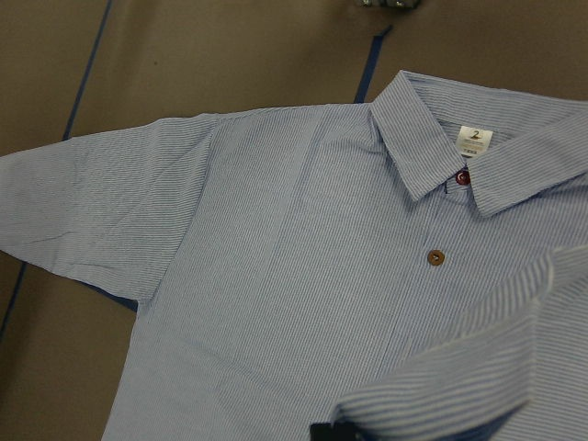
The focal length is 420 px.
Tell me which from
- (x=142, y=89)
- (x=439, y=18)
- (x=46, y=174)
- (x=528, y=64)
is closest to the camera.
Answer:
(x=528, y=64)

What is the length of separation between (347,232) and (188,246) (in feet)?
0.583

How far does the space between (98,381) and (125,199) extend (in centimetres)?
21.0

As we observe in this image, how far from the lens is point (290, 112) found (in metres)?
0.433

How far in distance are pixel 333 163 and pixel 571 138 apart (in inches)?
7.56

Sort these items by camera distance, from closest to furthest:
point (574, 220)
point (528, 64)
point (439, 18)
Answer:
point (574, 220)
point (528, 64)
point (439, 18)

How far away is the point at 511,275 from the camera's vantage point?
0.328 meters

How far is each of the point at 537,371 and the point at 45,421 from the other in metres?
0.529

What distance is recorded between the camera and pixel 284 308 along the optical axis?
0.395 m

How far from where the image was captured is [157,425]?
0.434 meters

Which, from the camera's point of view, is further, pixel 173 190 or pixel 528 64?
pixel 173 190

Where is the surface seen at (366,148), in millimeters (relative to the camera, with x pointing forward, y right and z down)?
(392, 66, -65)

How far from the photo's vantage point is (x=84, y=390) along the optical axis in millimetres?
486

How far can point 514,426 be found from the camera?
1.018ft

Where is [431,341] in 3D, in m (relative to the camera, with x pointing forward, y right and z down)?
(0.341, 0.109, 0.098)

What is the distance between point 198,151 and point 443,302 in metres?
0.297

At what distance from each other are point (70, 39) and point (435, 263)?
0.574 m

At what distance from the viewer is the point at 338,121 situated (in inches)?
16.18

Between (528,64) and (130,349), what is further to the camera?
(130,349)

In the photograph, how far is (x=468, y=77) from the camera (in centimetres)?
36.9

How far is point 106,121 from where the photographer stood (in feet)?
1.777

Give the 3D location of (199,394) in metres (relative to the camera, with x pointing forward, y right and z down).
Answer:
(0.419, -0.094, 0.173)

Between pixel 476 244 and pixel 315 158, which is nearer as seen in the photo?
pixel 476 244
